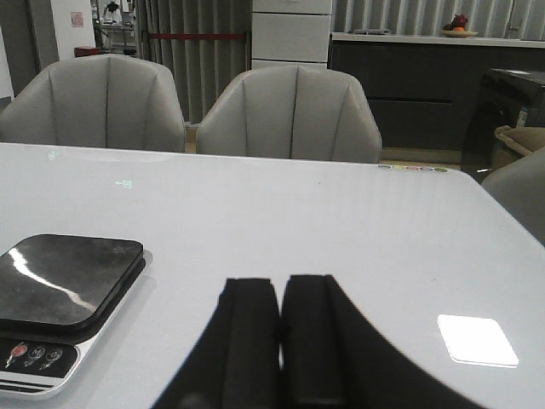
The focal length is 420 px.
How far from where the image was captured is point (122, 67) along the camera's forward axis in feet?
3.838

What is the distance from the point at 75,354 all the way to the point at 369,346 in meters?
0.313

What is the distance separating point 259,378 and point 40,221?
606 mm

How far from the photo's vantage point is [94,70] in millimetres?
1173

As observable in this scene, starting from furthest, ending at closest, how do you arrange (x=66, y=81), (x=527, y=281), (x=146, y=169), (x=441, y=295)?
(x=66, y=81) → (x=146, y=169) → (x=527, y=281) → (x=441, y=295)

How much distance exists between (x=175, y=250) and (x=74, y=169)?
0.380 meters

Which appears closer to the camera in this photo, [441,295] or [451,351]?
[451,351]

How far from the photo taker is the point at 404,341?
39.1cm

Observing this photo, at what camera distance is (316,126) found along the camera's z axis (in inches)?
44.62

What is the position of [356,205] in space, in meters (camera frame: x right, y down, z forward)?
(0.139, 0.018, 0.675)

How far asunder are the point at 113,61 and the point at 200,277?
0.921 meters

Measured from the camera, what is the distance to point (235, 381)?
7.4 centimetres

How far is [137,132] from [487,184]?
873mm

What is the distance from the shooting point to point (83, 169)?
0.791 meters

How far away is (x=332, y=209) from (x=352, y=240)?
3.97 inches

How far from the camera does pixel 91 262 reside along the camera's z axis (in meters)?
0.424

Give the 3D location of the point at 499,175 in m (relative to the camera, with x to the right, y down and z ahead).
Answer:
(0.407, -0.033, 0.750)

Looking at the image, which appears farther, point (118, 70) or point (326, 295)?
point (118, 70)

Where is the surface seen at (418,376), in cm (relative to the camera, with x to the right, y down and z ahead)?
(2.6, 3.1, 7.3)

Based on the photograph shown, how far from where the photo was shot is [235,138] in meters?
1.133

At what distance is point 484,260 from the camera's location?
53.0 centimetres

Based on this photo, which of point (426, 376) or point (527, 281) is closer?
point (426, 376)

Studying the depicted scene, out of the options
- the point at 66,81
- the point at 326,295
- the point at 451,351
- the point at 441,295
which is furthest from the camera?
the point at 66,81
